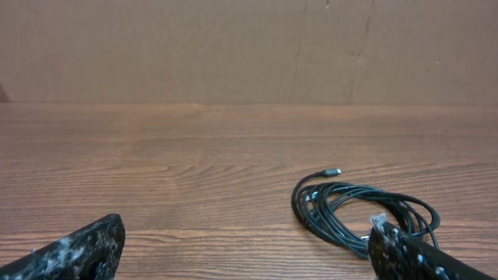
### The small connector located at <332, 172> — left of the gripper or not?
no

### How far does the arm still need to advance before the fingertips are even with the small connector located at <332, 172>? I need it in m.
0.249 m

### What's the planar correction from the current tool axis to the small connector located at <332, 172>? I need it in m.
right by 0.125 m, then down by 0.137 m

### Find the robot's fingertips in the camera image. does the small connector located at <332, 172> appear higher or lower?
higher

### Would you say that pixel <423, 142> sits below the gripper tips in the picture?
no

